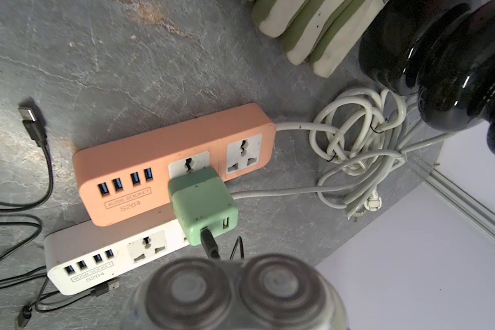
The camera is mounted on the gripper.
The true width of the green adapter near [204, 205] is 0.04 meters.
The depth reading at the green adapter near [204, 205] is 0.20 meters.
